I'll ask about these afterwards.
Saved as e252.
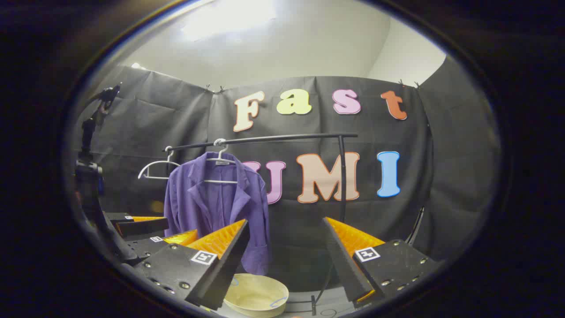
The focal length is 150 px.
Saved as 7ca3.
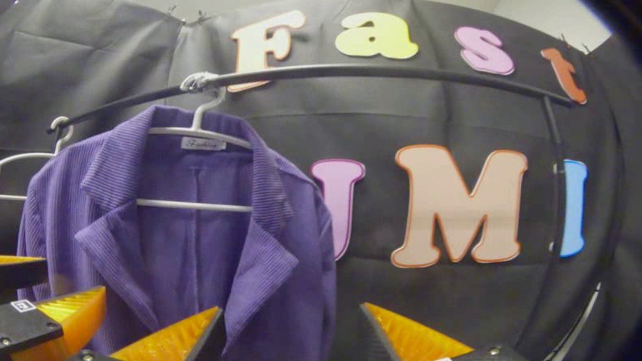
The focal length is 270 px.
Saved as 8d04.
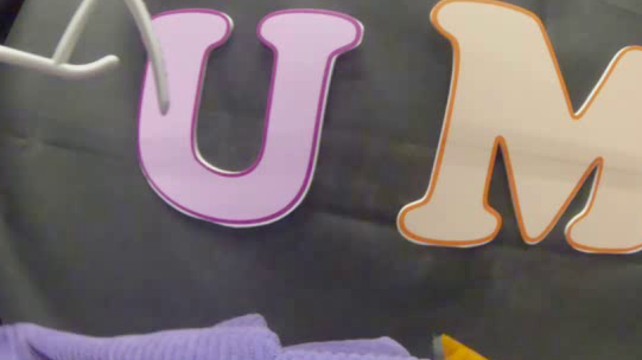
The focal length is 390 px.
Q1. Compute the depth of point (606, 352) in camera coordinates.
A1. about 37.6 cm

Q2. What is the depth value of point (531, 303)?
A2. about 39.8 cm

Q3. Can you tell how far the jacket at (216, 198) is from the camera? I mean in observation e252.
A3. about 51.0 cm

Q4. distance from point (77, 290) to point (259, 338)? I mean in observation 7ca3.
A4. about 24.6 cm

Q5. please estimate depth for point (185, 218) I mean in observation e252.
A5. about 39.9 cm

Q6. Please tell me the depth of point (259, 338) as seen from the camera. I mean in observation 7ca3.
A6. about 28.2 cm

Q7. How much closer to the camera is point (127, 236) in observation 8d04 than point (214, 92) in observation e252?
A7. 65.3 cm

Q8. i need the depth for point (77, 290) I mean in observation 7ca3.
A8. about 15.2 cm

